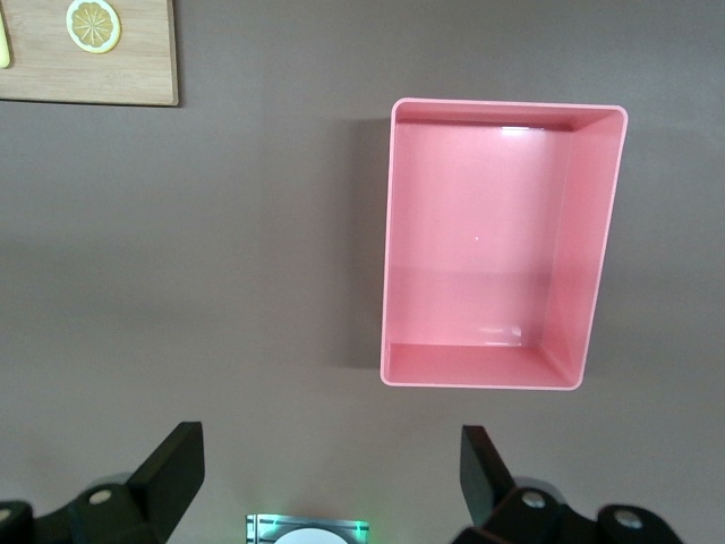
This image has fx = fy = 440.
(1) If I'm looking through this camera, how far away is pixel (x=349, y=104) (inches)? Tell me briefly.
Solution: The z-distance from the camera to pixel (x=349, y=104) is 21.0 inches.
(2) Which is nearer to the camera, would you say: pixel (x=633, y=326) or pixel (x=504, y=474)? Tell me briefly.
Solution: Of pixel (x=504, y=474) and pixel (x=633, y=326), the one nearer the lens is pixel (x=504, y=474).
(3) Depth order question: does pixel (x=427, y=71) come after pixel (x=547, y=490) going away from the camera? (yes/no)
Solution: no
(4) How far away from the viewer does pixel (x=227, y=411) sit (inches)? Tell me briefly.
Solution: Looking through the camera, pixel (x=227, y=411) is about 25.3 inches away.
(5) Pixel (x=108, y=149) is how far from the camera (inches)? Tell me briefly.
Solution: Seen from the camera, pixel (x=108, y=149) lies at a depth of 21.6 inches.
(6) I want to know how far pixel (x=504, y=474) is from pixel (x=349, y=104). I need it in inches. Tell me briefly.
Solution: The estimated distance from pixel (x=349, y=104) to pixel (x=504, y=474) is 19.5 inches.
